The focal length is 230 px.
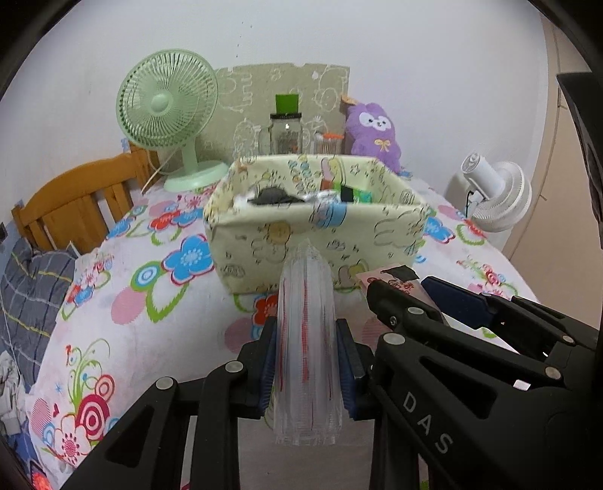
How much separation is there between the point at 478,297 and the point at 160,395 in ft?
0.494

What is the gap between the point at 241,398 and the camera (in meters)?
0.063

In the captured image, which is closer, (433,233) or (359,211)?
(359,211)

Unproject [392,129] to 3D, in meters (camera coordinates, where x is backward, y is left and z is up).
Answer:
(-0.509, -0.235, 0.354)

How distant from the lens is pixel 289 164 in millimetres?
282

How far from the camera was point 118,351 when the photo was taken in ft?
0.556

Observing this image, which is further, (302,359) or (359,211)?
(359,211)

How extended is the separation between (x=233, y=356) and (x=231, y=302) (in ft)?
0.204

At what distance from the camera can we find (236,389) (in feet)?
0.217

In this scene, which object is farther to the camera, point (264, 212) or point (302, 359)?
point (264, 212)

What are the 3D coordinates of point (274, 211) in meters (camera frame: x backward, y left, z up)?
(-0.168, 0.021, 0.039)

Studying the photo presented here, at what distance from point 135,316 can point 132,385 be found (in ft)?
0.279

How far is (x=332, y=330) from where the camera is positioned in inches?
4.08

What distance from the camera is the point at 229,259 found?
193 mm

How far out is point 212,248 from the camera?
7.27 inches

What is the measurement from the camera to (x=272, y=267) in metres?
0.206

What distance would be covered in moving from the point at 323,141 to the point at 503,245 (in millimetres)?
1222
